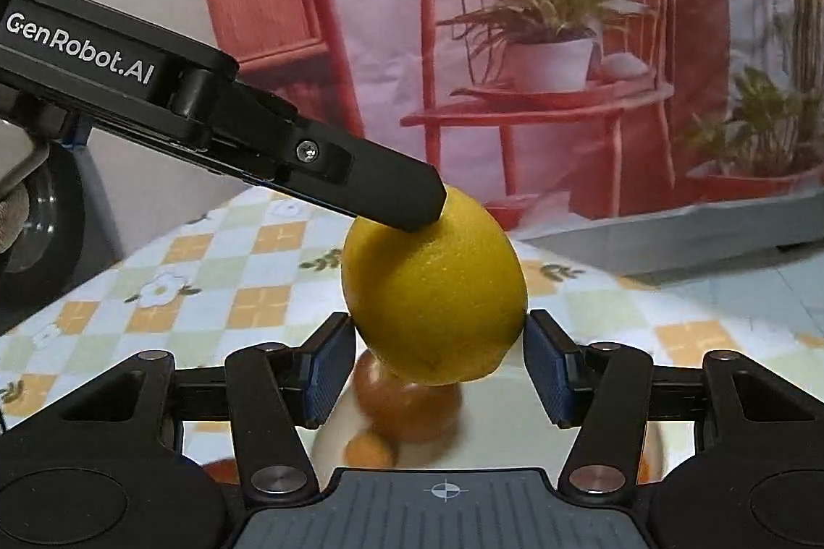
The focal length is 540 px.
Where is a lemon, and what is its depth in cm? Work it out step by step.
Pixel: (437, 301)
Endpoints: (354, 321), (519, 263)
Apparent size = √((519 − 354)² + (321 − 263)²) = 175 px
True size ≈ 4.6 cm
Depth = focal length × true size ÷ apparent size = 540 × 4.6 ÷ 175 = 14.2 cm
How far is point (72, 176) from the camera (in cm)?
112.2
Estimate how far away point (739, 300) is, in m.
1.002
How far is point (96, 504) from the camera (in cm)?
4.4
